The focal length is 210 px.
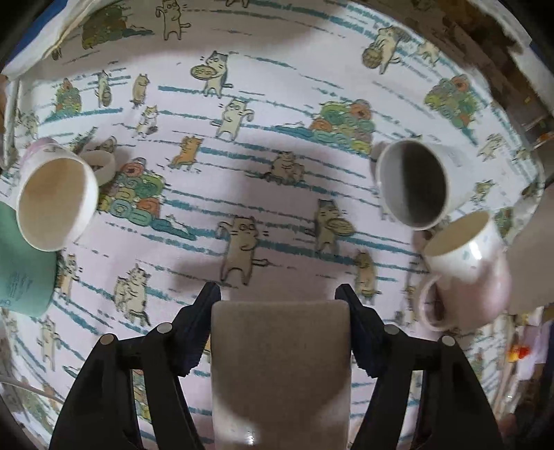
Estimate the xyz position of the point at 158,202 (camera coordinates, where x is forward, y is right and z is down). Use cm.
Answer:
(15.2, -9.5, -2.3)

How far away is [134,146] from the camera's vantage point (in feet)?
0.548

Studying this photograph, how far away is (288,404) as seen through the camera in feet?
0.220

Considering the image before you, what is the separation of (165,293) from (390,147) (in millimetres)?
223

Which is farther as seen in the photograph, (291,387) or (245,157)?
(245,157)

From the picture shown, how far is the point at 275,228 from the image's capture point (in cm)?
16.3

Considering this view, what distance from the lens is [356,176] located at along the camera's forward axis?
201 millimetres

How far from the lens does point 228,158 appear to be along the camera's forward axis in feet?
0.590

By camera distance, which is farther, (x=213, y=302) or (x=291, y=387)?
(x=213, y=302)

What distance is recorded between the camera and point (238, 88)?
17.8 centimetres

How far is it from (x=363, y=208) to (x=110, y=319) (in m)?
0.234

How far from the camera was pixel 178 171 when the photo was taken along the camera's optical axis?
16.6cm

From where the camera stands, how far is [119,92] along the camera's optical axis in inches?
6.39

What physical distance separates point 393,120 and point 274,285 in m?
0.207

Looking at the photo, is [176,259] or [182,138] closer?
[176,259]

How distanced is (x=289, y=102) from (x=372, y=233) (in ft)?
0.500

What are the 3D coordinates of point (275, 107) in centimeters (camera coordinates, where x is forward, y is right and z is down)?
(19.3, -0.1, -12.7)

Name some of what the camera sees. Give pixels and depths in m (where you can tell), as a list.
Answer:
- pink mug (467, 273)
- white cup (412, 183): 0.199 m
- beige cup (281, 367): 0.075 m
- green cup (20, 270)
- cat-print cloth (277, 173): 0.183 m
